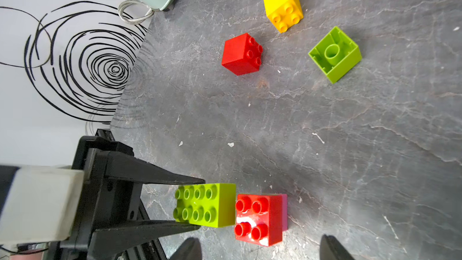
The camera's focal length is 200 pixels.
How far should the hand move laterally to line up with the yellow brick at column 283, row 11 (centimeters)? With respect to the gripper tips, the lateral displacement of the yellow brick at column 283, row 11 is 2.5 centimeters to the right.
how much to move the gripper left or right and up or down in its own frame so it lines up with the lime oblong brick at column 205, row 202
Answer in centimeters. Aligning the claw with the lime oblong brick at column 205, row 202 in the gripper's frame takes 4.6 centimeters to the left and 3.4 centimeters down.
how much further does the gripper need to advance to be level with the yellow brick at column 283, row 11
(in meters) The gripper's remaining advance to be level with the yellow brick at column 283, row 11 is 0.187 meters.
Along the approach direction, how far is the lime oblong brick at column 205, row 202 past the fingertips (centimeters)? Depth-wise, along the approach, the lime oblong brick at column 205, row 202 lies in front of the fingers by 6.1 centimeters.
